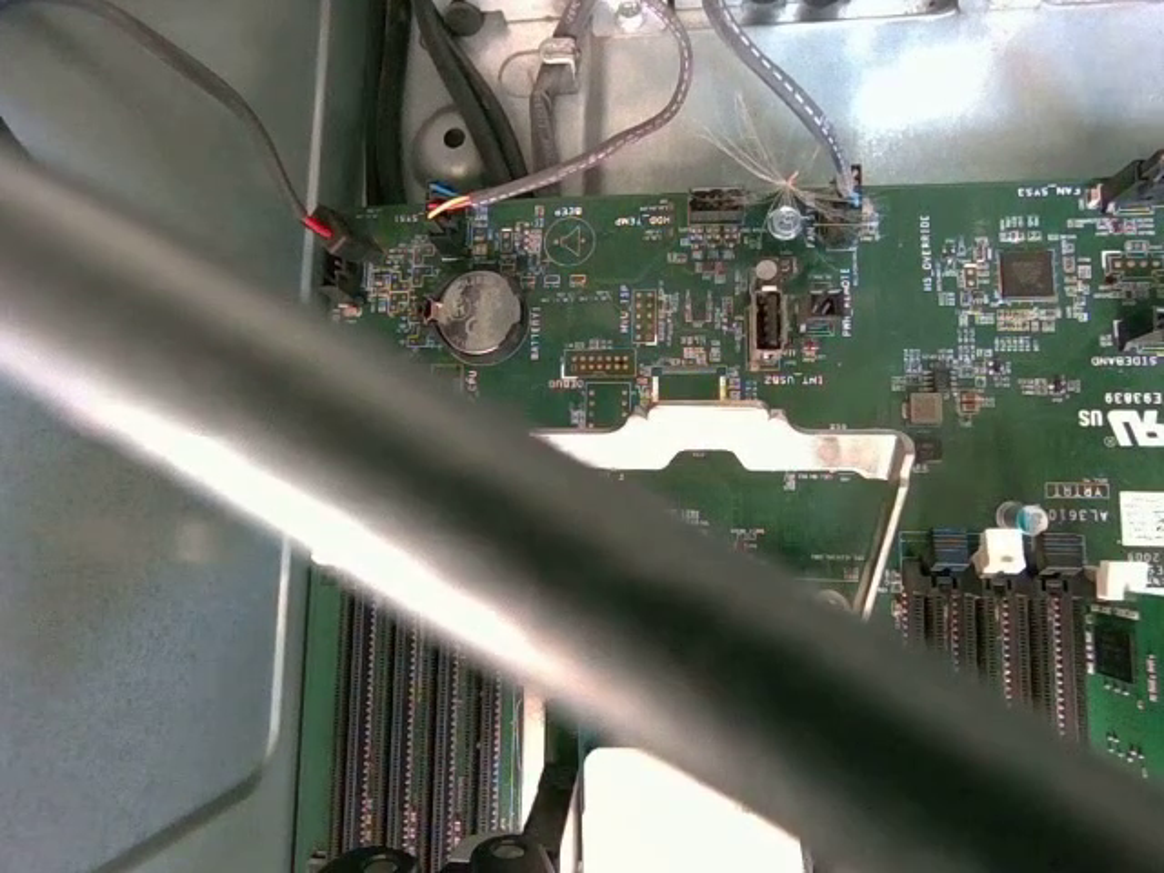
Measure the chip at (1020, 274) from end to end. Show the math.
True size ≈ 1.1 cm
Opposite edges: (1001, 274), (1053, 274)
Size in the image = 1053 − 1001 = 52 px
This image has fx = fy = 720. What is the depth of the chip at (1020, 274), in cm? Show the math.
Distance from the camera = focal length × true size / size in the image = 720 × 1.1 / 52 = 15.2 cm
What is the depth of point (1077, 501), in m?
0.15
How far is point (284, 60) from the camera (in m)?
0.16
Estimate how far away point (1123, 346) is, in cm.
15.1
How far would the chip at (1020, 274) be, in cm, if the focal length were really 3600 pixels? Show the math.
Distance from the camera = focal length × true size / size in the image = 3600 × 1.1 / 52 = 76.2 cm
